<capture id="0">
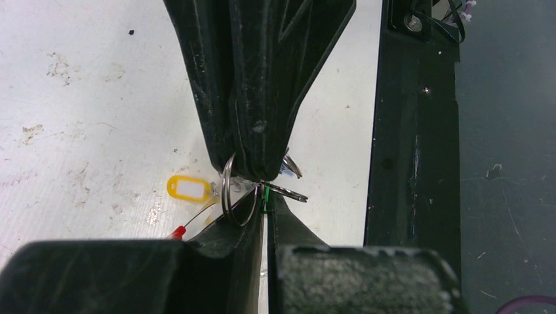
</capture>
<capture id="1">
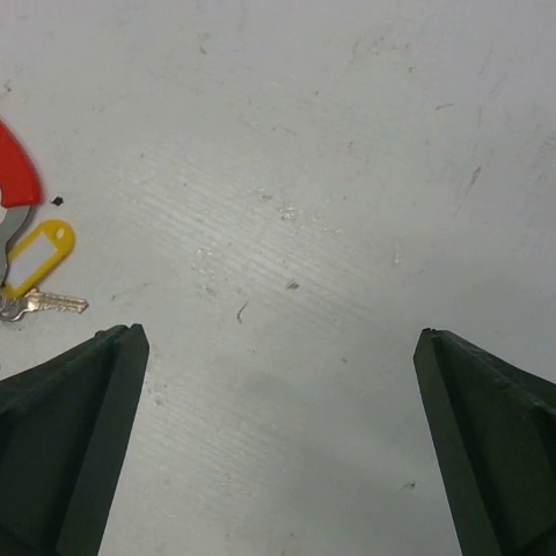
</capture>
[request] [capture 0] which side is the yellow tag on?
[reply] Left.
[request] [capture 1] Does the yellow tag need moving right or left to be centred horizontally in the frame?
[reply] Right.
